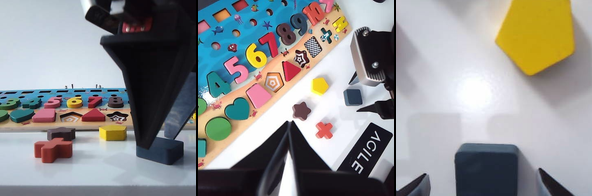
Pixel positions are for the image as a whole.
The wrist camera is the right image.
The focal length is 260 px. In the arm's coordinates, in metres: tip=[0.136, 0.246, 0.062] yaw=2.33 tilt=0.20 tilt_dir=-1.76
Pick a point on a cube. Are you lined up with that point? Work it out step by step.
Cube: pixel (486, 174)
Where the gripper would land: (482, 178)
Offset right in the picture ≈ 0.002 m
Offset up in the picture ≈ 0.004 m
Picture right, in the arm's axes = (cos(yaw), sin(yaw)) = (cos(2.33), sin(2.33)) = (-0.688, 0.725)
Picture up, in the arm's axes = (-sin(yaw), cos(yaw)) = (-0.725, -0.688)
Move = offset right × picture right + offset up × picture up = 0.002 × (-0.688, 0.725) + 0.004 × (-0.725, -0.688) = (-0.004, -0.001) m
Target = tip + move = (0.136, 0.246) + (-0.004, -0.001) = (0.132, 0.245) m
Distance to move = √((-0.004)² + (-0.001)²) = 0.004 m
Lined up (within 0.02 m)? 0.004 < 0.02, so yes
